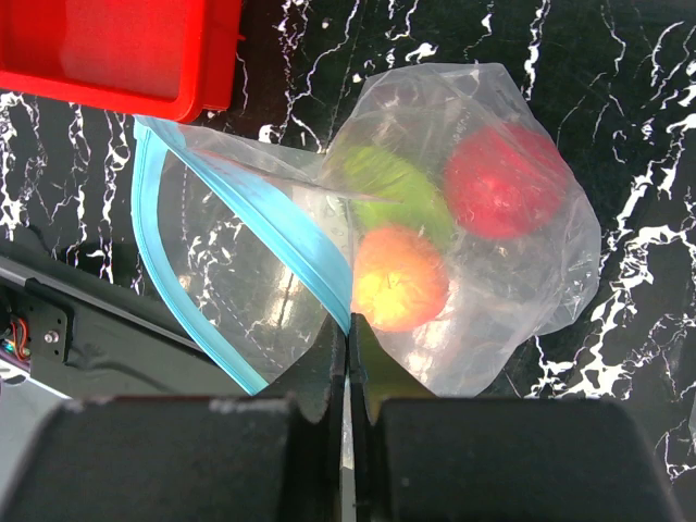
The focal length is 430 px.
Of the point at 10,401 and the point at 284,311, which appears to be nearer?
the point at 284,311

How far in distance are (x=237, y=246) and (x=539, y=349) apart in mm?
288

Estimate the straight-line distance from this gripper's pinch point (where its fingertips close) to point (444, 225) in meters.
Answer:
0.208

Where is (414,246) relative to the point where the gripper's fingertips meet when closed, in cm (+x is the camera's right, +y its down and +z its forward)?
(5.0, -3.4, 17.7)

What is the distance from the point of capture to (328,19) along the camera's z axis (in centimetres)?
33.3

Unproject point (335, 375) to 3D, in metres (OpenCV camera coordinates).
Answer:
(-0.004, 0.023, 0.091)

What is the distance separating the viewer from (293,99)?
0.354 m

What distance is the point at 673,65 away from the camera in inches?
11.04

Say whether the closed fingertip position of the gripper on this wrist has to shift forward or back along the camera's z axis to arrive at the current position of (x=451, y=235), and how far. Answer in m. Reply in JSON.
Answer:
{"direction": "forward", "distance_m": 0.186}

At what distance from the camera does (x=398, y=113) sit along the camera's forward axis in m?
0.349

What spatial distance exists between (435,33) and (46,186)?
41.5 centimetres

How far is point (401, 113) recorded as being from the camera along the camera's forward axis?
1.142ft

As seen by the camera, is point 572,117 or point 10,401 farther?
point 10,401

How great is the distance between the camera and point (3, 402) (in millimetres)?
531

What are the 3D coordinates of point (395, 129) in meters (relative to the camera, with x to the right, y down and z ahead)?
(0.036, -0.113, 0.354)

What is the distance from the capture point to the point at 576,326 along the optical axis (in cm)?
33.1

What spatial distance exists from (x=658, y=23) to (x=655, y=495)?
0.353m

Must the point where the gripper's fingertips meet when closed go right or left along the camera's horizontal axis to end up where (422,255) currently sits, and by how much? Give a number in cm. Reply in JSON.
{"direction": "right", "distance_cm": 5.5}

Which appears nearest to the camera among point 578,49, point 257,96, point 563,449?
point 563,449

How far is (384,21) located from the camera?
322 mm

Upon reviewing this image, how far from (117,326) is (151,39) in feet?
0.947

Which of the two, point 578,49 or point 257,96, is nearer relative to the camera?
point 578,49

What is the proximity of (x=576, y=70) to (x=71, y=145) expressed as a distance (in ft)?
1.506

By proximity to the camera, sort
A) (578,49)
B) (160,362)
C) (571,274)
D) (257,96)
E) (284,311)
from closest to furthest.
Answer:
(578,49) → (571,274) → (257,96) → (284,311) → (160,362)

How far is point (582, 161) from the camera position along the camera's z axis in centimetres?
30.6

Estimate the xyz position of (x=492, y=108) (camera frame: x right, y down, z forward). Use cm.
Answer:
(10.7, -12.0, 32.4)

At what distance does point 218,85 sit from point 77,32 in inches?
7.13
